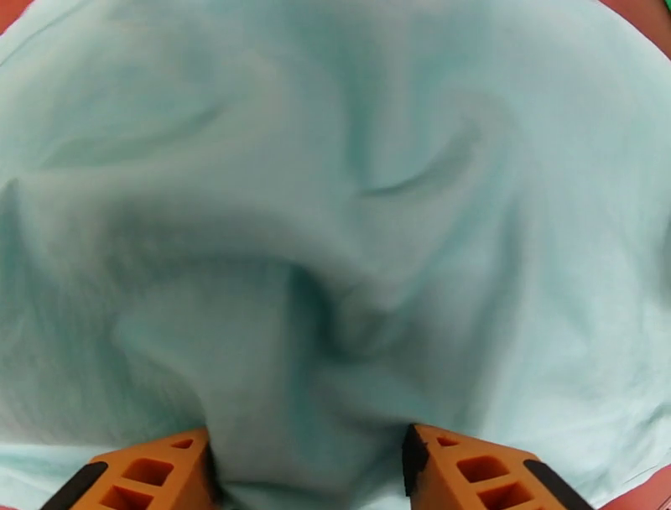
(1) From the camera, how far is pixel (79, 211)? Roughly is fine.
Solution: 8 cm.
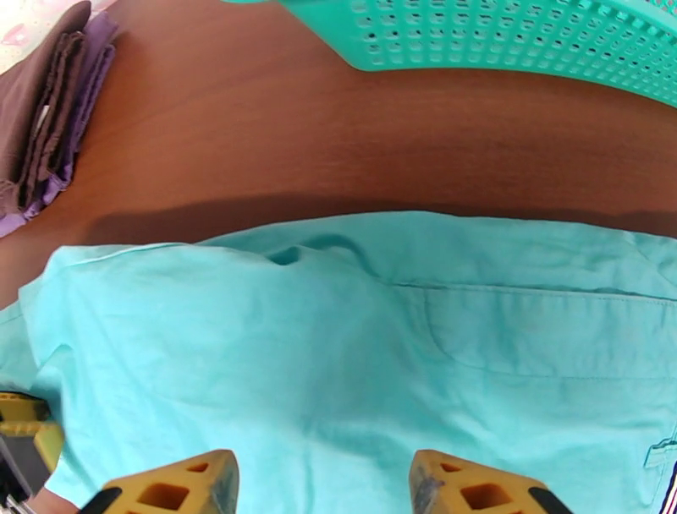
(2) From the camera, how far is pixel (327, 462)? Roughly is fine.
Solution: 16 cm.
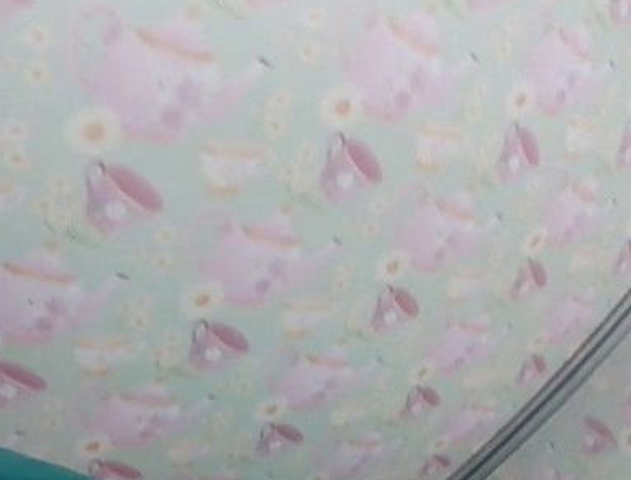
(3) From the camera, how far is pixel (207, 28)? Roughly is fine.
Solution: 44 cm.
